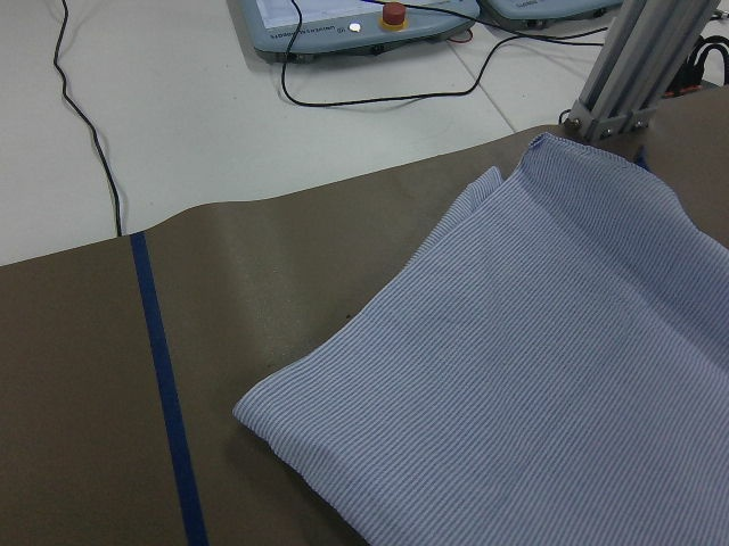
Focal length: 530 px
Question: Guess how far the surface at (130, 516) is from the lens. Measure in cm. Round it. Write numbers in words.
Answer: twenty-eight centimetres

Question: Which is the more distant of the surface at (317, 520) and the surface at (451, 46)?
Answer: the surface at (451, 46)

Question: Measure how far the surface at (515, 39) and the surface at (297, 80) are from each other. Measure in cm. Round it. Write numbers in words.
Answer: thirty centimetres

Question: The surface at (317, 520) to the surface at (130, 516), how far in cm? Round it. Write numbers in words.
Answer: ten centimetres

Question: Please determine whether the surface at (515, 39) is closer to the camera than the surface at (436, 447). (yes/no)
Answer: no

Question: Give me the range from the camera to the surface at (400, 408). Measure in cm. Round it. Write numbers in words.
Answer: thirty-one centimetres

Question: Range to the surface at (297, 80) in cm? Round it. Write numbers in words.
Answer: sixty-five centimetres

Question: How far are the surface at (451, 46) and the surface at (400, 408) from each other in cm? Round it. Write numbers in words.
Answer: fifty-five centimetres

